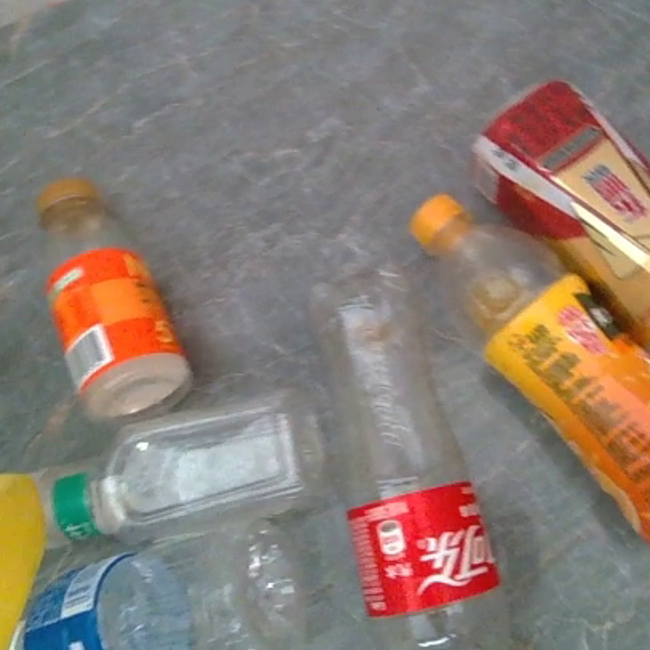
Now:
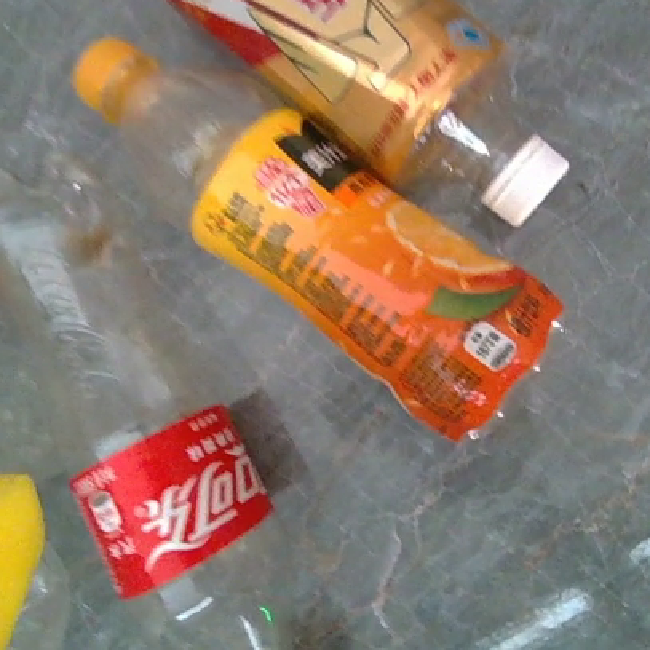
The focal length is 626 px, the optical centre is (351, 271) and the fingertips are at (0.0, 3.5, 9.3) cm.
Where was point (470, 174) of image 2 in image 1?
out of view
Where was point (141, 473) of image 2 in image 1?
[427, 514]
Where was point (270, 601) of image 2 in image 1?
out of view
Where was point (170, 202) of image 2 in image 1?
[478, 319]
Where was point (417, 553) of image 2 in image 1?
out of view
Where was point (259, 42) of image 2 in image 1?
[571, 224]
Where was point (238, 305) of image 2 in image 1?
[483, 411]
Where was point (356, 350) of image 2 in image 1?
[609, 463]
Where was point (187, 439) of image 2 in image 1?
[459, 499]
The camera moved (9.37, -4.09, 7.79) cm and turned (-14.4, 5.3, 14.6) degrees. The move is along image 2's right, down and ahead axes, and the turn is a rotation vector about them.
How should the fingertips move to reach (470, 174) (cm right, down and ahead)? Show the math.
Match in image 1: out of view, so can't triangulate
Depth ≈ 22.9 cm
Right of the camera = (x − centre x) × depth / focal length = (470 − 351) × 22.9 / 626 = 4.4 cm
Down from the camera = (y − centre y) × depth / focal length = (174 − 271) × 22.9 / 626 = -3.5 cm
Offset = (right, down, depth) − fingertips = (4.4, -3.5, 22.9) − (0.0, 3.5, 9.3) = (4.4, -7.0, 13.6) cm
Between the fingers? no
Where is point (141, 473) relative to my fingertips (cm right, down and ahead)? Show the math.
Match in image 1: (427, 514)
Lens distortion: small
Corrected for the turn = (427, 514) rotated by (14.4, -5.3, -14.6) degrees = (402, 328)
Shift in x = 402 − 141 = 261 px
Pixels from centre = 402 − 351 = 51 px
Depth = (focal length × move right − pixels from centre × move ahead) / shift = (626 × 9.37 − 51 × 7.79) / 261 = (5865.62 − 397.29) / 261 = 5468.33 / 261 = 21.0 cm
Right of the camera = (x − centre x) × depth / focal length = (141 − 351) × 21.0 / 626 = -7.0 cm
Down from the camera = (y − centre y) × depth / focal length = (473 − 271) × 21.0 / 626 = 6.8 cm
Offset = (right, down, depth) − fingertips = (-7.0, 6.8, 21.0) − (0.0, 3.5, 9.3) = (-7.0, 3.3, 11.7) cm
Between the fingers? no
